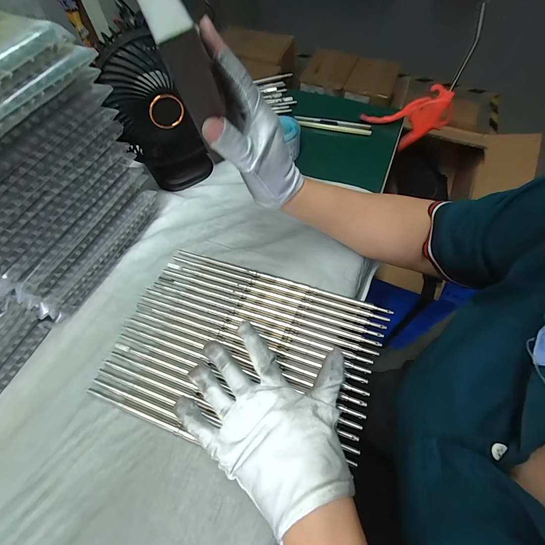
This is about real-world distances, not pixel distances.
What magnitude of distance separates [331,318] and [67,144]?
0.989ft

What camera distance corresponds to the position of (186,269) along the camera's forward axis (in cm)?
36.7

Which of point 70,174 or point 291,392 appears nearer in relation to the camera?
point 291,392

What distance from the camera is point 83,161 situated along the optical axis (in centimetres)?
28.6

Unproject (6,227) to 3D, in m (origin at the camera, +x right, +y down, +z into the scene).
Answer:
(-0.223, -0.038, 0.250)

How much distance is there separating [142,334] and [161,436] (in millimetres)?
107

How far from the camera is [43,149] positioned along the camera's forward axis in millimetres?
249

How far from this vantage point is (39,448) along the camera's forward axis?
283mm

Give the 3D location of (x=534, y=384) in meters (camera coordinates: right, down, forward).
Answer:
(0.144, 0.061, 0.164)

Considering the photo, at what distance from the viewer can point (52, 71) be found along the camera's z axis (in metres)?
0.224

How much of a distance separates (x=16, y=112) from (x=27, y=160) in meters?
0.040

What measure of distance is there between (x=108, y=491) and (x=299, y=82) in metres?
1.338

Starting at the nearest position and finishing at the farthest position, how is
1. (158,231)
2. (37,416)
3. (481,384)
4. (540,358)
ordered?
(540,358)
(481,384)
(37,416)
(158,231)

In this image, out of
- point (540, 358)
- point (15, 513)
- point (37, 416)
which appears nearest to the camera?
point (540, 358)

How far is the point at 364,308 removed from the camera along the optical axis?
12.85 inches

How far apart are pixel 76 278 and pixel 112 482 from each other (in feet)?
0.675

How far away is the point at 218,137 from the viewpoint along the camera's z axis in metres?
0.217

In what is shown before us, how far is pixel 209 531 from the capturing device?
9.67 inches

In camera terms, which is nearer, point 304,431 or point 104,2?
point 304,431

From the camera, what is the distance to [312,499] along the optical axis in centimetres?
19.3

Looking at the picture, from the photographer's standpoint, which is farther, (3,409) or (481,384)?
(3,409)

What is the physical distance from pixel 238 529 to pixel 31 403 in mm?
240

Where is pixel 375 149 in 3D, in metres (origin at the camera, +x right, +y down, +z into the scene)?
(0.163, -0.194, 0.473)
